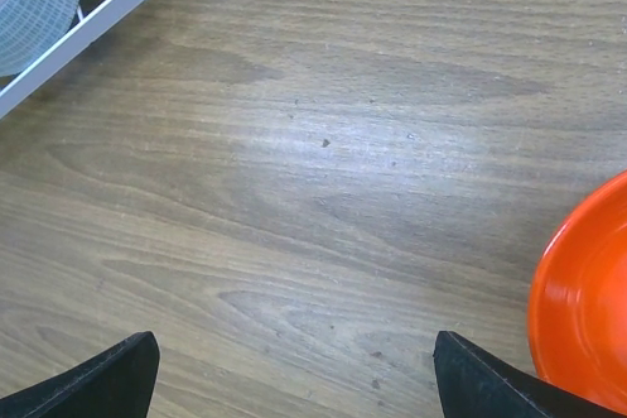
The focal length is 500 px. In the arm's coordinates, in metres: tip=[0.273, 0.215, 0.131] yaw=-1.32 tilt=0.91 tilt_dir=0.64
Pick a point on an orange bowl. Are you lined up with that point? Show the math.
Orange bowl: pixel (622, 286)
Spot straight below the gripper: (401, 305)
Offset right in the picture ≈ 0.094 m
Offset up in the picture ≈ 0.013 m
Picture right, in the arm's axes = (cos(yaw), sin(yaw)) = (cos(-1.32), sin(-1.32)) = (0.248, -0.969)
Picture up, in the arm's axes = (-sin(yaw), cos(yaw)) = (0.969, 0.248)
Move = offset right × picture right + offset up × picture up = 0.094 × (0.248, -0.969) + 0.013 × (0.969, 0.248) = (0.036, -0.088) m
New position = tip + move = (0.273, 0.215) + (0.036, -0.088) = (0.309, 0.127) m
Length of the move = √(0.036² + (-0.088)²) = 0.095 m
Lined up (within 0.02 m)? 0.095 ≥ 0.02, so no
